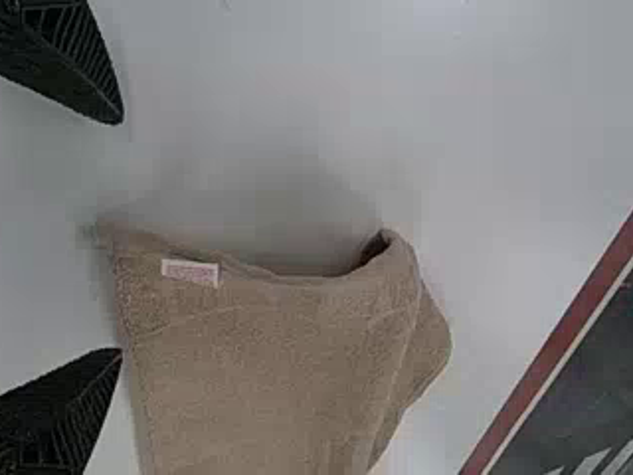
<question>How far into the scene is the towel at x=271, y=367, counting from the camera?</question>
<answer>Close to 30.3cm.</answer>
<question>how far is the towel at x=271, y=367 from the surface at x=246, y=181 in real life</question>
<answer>It comes to 14.3cm.</answer>
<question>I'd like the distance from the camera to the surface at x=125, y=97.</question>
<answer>It's about 18.2cm away.</answer>
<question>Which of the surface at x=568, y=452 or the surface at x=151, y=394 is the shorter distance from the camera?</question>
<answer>Closer: the surface at x=151, y=394</answer>
